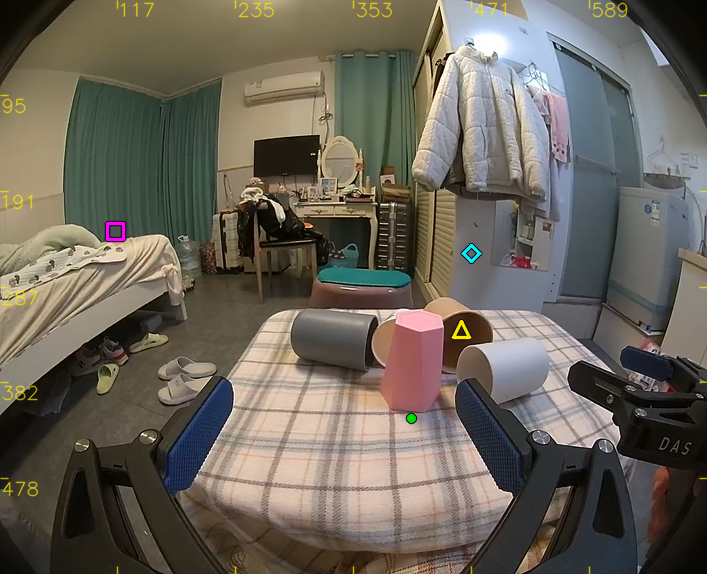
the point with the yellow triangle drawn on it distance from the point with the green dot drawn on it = 17.3 centimetres
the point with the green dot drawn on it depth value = 25.7 centimetres
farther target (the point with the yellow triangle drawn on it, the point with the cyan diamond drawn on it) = the point with the cyan diamond drawn on it
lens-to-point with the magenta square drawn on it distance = 223.1 centimetres
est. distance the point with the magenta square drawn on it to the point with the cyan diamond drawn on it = 345.5 centimetres
